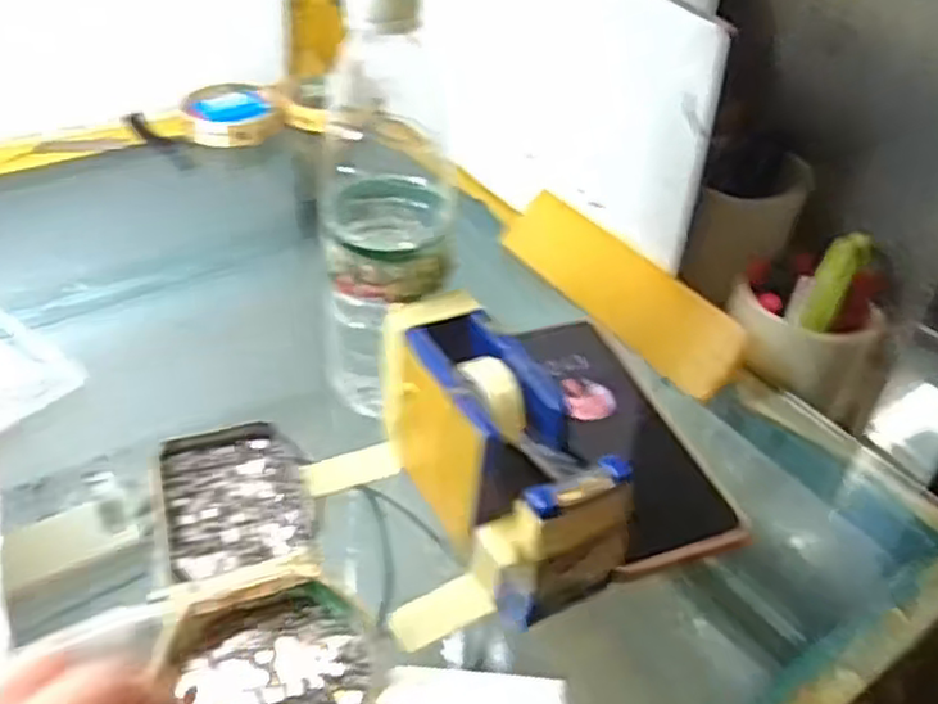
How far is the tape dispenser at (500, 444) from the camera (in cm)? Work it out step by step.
Endpoints: (404, 305), (600, 589)
Actual size ≈ 15.2 cm
Size in the image = √((600 - 404)² + (589 - 305)²) = 345 px
Focal length ≈ 860 px
Distance = focal length × actual size / size in the image = 860 × 15.2 / 345 = 37.9 cm
